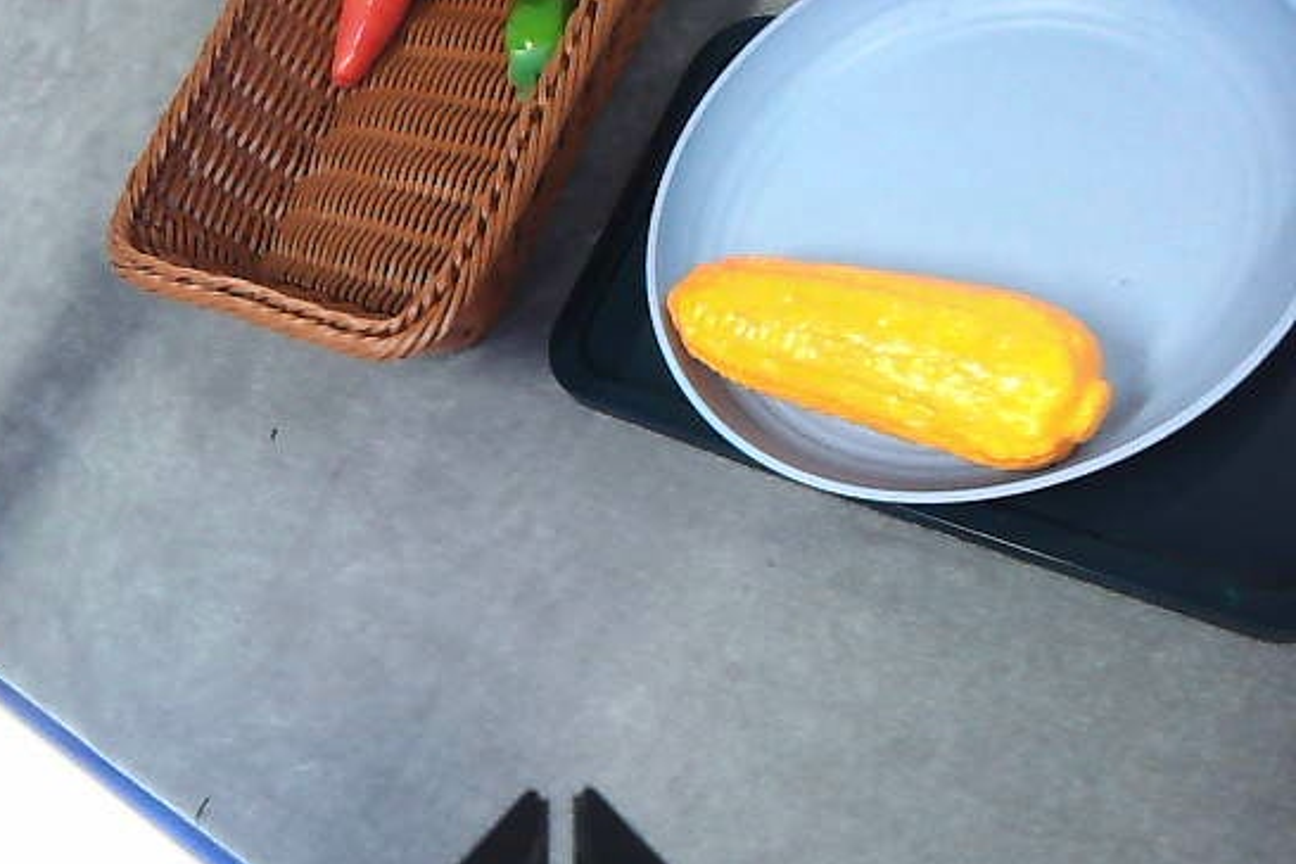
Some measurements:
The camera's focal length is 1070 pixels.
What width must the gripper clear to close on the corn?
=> Just about 0.044 meters.
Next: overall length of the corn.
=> close to 0.132 meters
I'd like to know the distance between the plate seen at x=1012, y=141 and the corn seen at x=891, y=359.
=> approx 0.107 meters
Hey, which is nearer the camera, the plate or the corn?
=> The corn.
